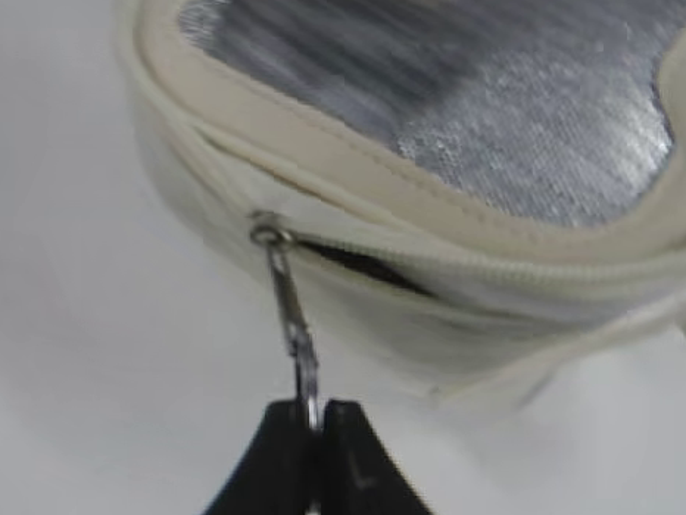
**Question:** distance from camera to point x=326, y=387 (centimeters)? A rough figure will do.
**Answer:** 27 centimeters

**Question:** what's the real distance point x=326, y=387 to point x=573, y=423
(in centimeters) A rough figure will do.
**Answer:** 9 centimeters

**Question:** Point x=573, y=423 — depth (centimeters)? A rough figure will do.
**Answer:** 27 centimeters

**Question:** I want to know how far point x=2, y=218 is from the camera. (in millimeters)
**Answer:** 292 millimeters

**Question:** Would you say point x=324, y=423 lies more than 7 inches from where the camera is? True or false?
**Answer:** false

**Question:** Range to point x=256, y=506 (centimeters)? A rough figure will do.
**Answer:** 8 centimeters

